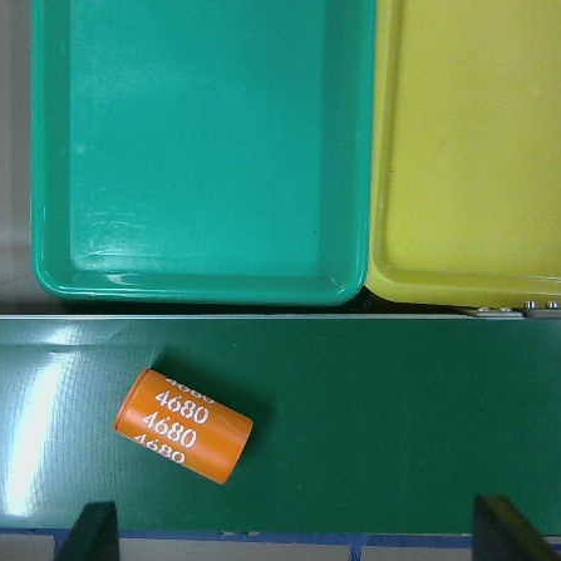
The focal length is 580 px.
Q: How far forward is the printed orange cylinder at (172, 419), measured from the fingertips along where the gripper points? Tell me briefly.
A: Approximately 21.5 centimetres.
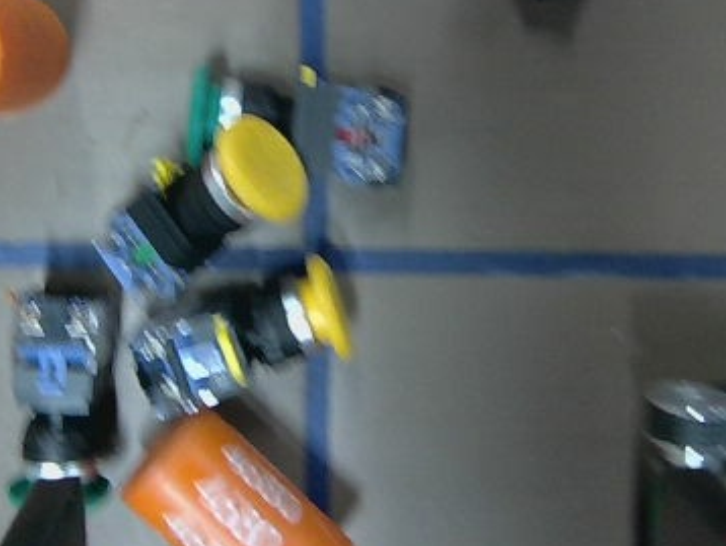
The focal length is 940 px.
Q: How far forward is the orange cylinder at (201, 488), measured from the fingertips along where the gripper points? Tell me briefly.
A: Approximately 16.6 centimetres.
